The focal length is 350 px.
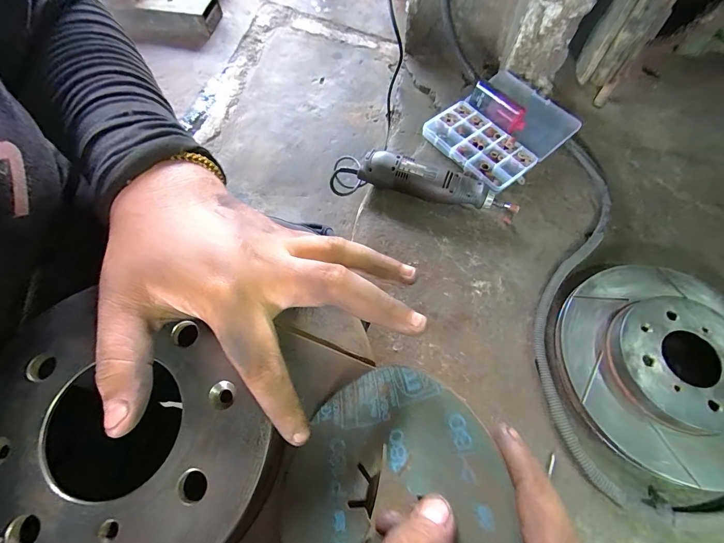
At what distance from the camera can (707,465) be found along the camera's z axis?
1.186ft

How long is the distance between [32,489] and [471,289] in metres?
0.442

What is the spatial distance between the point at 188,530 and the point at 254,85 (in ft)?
3.630

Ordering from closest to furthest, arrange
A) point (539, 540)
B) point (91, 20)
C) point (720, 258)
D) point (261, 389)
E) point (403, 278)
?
point (539, 540)
point (261, 389)
point (403, 278)
point (91, 20)
point (720, 258)

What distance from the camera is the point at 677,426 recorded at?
1.224ft

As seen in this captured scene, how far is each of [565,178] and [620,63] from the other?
0.639ft

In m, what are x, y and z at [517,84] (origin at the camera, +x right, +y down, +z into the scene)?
(0.270, -0.326, 0.601)

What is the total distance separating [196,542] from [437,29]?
782 millimetres

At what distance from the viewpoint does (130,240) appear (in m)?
0.161

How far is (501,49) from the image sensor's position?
2.095 feet

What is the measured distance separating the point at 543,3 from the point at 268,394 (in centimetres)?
67.1

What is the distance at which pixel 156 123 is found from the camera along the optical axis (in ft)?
0.646

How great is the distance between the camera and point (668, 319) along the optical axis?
0.408 metres

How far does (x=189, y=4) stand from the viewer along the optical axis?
1098 mm

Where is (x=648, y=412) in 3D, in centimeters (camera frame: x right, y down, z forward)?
(31.6, 15.5, 38.1)

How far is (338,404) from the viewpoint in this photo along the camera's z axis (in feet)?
0.601

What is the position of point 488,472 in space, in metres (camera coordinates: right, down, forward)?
(0.045, 0.072, 0.124)

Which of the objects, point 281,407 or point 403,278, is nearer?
point 281,407

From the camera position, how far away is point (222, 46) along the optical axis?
1.109m

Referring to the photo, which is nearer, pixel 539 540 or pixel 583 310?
pixel 539 540

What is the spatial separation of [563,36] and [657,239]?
352mm

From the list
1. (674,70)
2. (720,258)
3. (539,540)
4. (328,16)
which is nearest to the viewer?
(539,540)

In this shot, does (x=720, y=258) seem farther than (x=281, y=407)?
Yes
